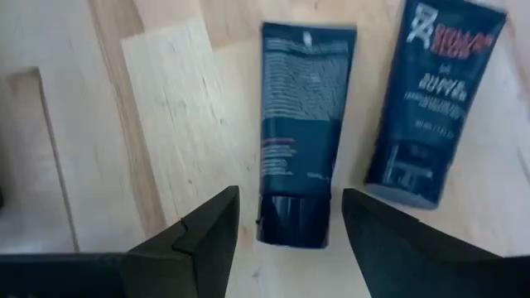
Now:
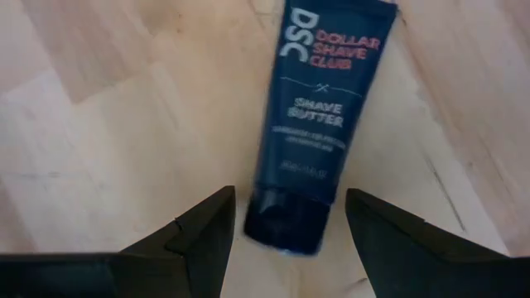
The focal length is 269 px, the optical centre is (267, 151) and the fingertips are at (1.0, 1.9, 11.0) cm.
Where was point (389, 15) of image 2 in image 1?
[500, 20]
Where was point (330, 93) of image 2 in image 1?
[451, 75]
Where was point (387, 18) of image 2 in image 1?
[498, 22]
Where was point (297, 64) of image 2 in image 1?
[421, 50]
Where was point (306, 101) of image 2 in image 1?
[434, 76]
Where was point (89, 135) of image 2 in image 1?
[221, 77]
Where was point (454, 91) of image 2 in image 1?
out of view
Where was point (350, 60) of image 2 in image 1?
[467, 52]
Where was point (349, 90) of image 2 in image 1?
[467, 75]
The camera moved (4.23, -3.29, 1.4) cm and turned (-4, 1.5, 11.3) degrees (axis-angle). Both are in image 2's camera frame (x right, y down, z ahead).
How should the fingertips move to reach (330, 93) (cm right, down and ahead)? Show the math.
In image 1: (451, 75)
Lens distortion: small
With the camera's turn undone = (451, 75) rotated by (4, -1.5, -11.3) degrees = (425, 21)
Disparity in x = 425 − 330 = 95 px
Pixels from centre = 425 − 267 = 158 px
Depth = (focal length × move right − pixels from centre × move ahead) / disparity = (269 × 4.23 − 158 × 1.4) / 95 = (1137.87 − 221.2) / 95 = 916.67 / 95 = 9.6 cm
Right of the camera = (x − centre x) × depth / focal length = (330 − 267) × 9.6 / 269 = 2.2 cm
Down from the camera = (y − centre y) × depth / focal length = (93 − 151) × 9.6 / 269 = -2.1 cm
From the fingertips = (right, down, depth) − fingertips = (2.2, -2.1, 9.6) − (1.0, 1.9, 11.0) = (1.2, -4.0, -1.4) cm
Between the fingers? no
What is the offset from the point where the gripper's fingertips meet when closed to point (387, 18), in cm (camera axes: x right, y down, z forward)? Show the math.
In image 1: (498, 22)
Lens distortion: small
With the camera's turn undone = (498, 22) rotated by (4, -1.5, -11.3) degrees = (464, -43)
Disparity in x = 464 − 387 = 77 px
Pixels from centre = 464 − 267 = 197 px
Depth = (focal length × move right − pixels from centre × move ahead) / disparity = (269 × 4.23 − 197 × 1.4) / 77 = (1137.87 − 275.8) / 77 = 862.07 / 77 = 11.2 cm
Right of the camera = (x − centre x) × depth / focal length = (387 − 267) × 11.2 / 269 = 5.0 cm
Down from the camera = (y − centre y) × depth / focal length = (18 − 151) × 11.2 / 269 = -5.5 cm
From the fingertips = (right, down, depth) − fingertips = (5.0, -5.5, 11.2) − (1.0, 1.9, 11.0) = (4.0, -7.4, 0.2) cm
Between the fingers? no
